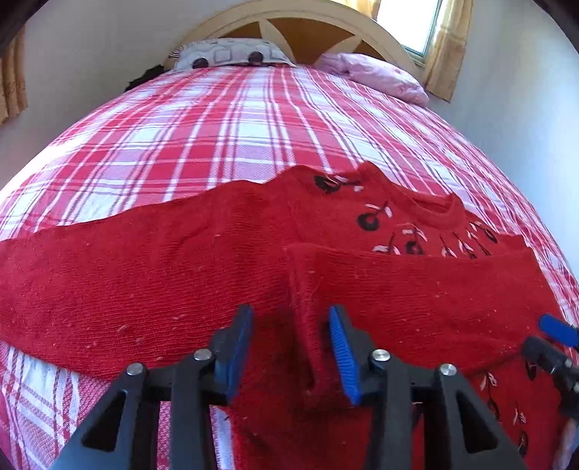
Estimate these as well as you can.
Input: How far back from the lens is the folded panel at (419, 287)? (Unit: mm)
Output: 150
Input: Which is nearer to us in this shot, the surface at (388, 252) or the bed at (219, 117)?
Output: surface at (388, 252)
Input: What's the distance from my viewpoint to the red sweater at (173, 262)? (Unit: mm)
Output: 141
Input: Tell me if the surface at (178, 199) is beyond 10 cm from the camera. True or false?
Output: true
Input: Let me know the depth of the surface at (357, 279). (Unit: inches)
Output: 5.6
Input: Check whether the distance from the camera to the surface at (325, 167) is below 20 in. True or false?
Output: true
